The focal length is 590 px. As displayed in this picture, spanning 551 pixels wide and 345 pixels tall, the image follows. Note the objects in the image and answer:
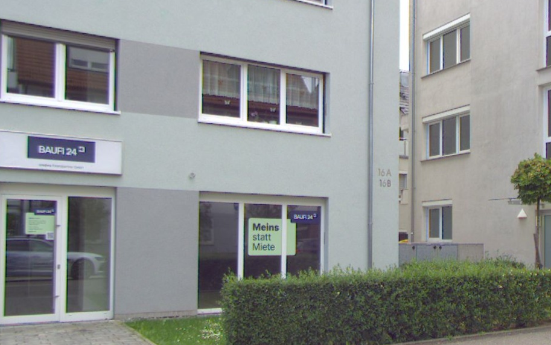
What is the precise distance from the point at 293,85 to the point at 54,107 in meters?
4.88

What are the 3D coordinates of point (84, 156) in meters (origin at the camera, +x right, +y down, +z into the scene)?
(-3.33, -0.25, 11.11)

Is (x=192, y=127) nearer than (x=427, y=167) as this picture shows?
Yes

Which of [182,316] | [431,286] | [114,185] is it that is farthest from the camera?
[114,185]

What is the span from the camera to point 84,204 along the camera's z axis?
12931 mm

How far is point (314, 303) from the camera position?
24.8ft

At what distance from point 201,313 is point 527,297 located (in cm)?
578

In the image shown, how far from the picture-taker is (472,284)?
8617mm

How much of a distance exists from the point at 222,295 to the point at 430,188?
13246mm

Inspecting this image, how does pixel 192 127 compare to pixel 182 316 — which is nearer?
pixel 182 316

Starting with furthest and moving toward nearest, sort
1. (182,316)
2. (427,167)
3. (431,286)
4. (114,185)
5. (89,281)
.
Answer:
1. (427,167)
2. (89,281)
3. (114,185)
4. (182,316)
5. (431,286)

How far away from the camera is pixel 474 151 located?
17387 millimetres

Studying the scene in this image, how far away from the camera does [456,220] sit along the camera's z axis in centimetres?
1791

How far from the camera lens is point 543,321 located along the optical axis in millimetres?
9191

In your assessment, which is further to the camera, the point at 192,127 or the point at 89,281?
the point at 89,281

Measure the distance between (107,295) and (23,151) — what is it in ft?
9.19

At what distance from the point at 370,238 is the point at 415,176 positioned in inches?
280

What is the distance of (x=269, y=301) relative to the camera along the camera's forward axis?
24.1 feet

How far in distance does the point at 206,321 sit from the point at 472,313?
4.35 metres

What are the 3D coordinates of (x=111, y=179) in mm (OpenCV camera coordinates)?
(-2938, 135, 11317)

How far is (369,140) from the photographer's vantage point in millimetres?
13648

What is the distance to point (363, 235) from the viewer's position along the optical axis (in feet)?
43.8

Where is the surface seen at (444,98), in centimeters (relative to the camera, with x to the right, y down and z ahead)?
(545, -230, 1878)
